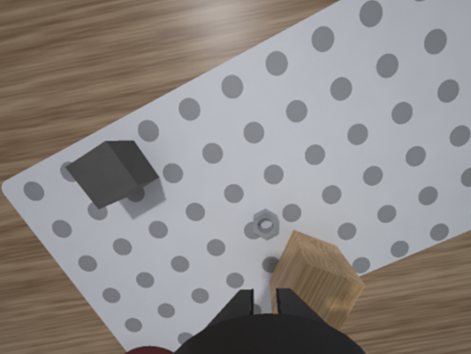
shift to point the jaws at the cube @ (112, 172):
Left: 0.126 meters, up: 0.058 meters.
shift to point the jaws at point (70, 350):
Left: 0.243 meters, down: 0.174 meters.
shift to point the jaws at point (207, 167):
Left: 0.057 meters, up: 0.055 meters.
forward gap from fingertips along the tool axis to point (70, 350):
0.118 meters.
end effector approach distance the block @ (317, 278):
0.049 meters.
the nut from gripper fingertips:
0.113 meters.
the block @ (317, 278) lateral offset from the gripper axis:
Right: 0.044 meters.
